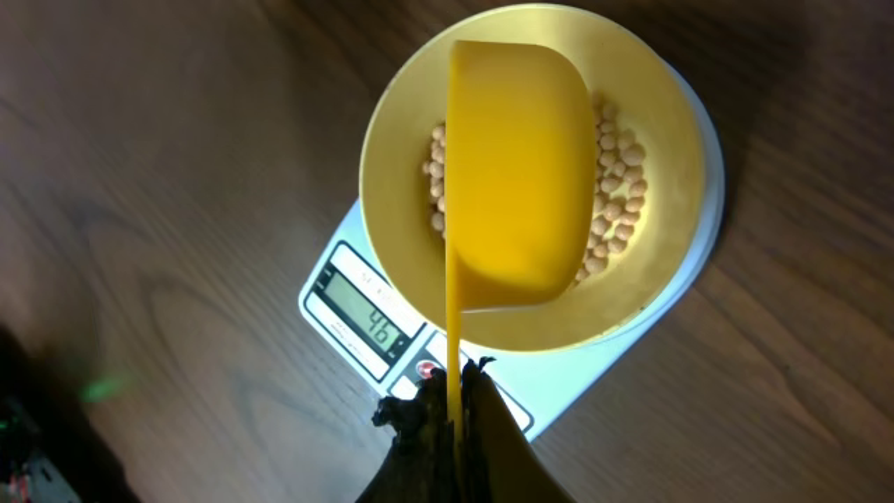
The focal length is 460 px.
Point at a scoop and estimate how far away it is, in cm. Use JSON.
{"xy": [520, 180], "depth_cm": 8.7}
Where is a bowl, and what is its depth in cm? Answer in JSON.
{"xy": [625, 71], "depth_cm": 14.9}
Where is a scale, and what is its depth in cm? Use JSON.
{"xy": [380, 334], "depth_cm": 25.6}
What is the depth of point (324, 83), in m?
0.270
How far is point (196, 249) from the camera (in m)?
0.320
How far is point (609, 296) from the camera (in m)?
0.164
